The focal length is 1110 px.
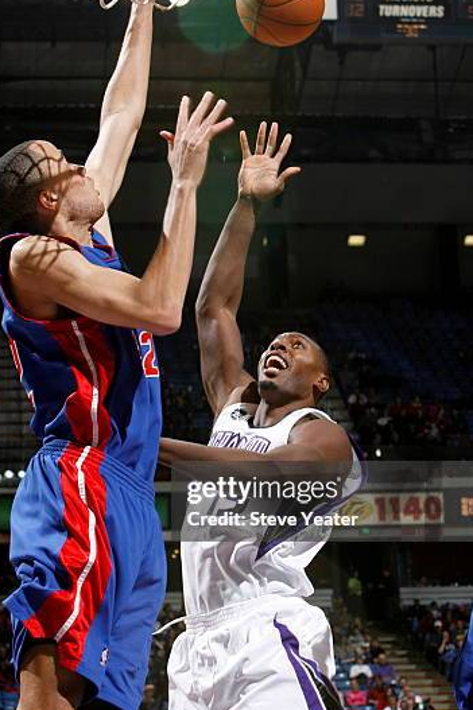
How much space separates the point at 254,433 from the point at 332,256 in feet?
53.2

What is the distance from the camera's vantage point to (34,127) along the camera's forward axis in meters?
14.1

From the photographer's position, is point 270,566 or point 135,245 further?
point 135,245

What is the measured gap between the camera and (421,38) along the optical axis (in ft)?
33.6

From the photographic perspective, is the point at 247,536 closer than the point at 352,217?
Yes

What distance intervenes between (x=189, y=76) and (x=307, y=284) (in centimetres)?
461

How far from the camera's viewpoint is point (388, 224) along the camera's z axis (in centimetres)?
1819

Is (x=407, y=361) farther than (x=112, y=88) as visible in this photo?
Yes

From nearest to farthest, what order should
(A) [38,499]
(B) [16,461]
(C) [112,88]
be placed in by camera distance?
1. (A) [38,499]
2. (C) [112,88]
3. (B) [16,461]

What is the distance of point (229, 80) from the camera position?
1688 centimetres

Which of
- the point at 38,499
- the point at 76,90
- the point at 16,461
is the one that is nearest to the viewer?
the point at 38,499

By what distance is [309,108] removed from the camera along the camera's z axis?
17267 millimetres

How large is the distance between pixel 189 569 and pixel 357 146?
1204 cm

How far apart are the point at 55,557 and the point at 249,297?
1730 centimetres

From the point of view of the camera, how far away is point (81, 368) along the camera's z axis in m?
2.52

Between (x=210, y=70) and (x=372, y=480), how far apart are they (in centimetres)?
742

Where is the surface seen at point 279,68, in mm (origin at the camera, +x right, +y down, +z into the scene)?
(623, -4146, 16034)

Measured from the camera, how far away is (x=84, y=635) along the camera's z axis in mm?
2233

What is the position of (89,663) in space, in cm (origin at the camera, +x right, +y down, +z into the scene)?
(-29, 62, 221)

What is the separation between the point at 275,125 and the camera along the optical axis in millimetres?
3915

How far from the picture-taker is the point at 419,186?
16588mm

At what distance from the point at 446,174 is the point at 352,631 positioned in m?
7.25

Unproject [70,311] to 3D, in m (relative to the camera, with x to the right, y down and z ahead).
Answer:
(-0.38, -0.10, 2.54)
